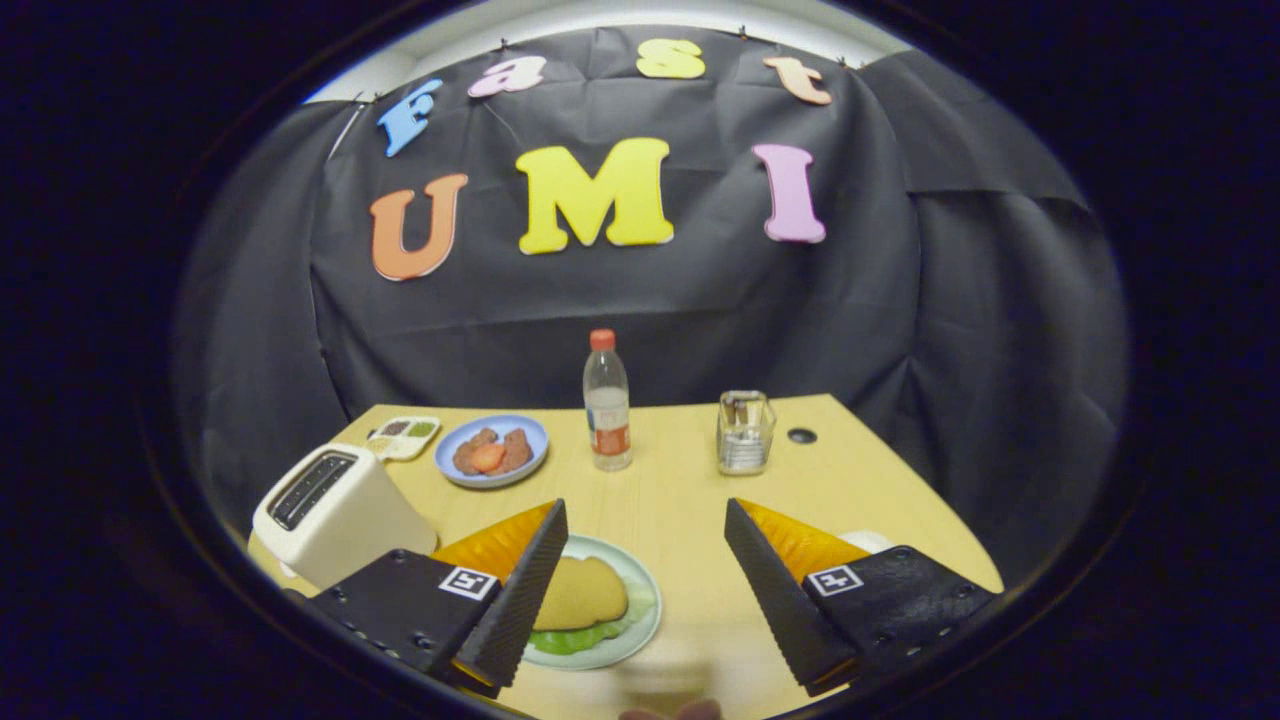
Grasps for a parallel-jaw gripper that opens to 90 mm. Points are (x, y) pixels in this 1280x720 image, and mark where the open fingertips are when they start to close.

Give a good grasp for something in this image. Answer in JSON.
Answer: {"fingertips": [[716, 428], [776, 428]]}

